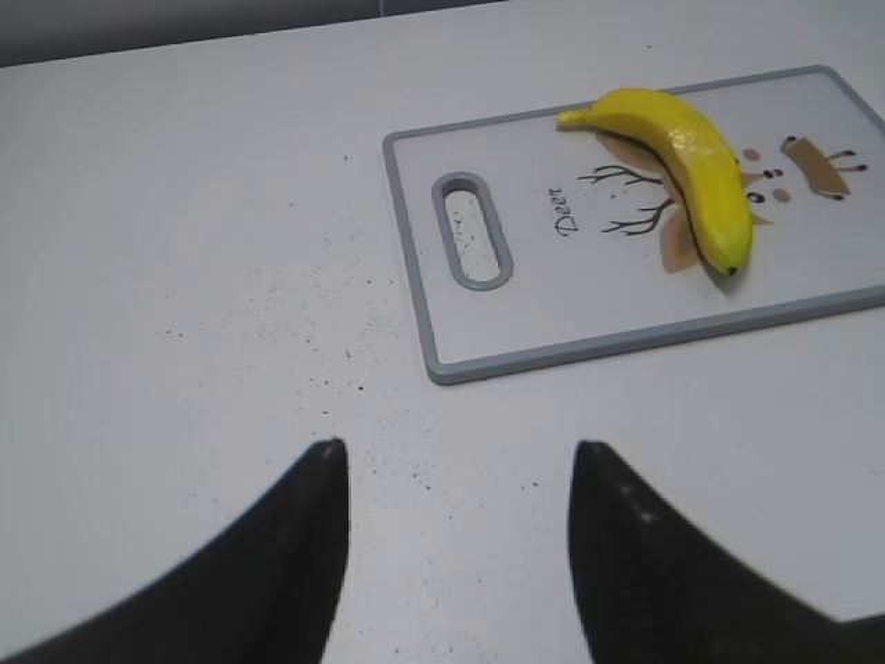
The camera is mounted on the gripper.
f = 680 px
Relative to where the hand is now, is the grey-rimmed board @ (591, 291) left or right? Right.
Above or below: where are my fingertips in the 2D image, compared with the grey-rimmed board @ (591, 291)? Below.
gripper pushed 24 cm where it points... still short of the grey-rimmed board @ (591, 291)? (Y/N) Y.
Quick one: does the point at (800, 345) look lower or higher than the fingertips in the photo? Higher.
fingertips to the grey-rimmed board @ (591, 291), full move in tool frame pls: Right by 8.5 cm, down by 6.2 cm, forward by 29.7 cm.
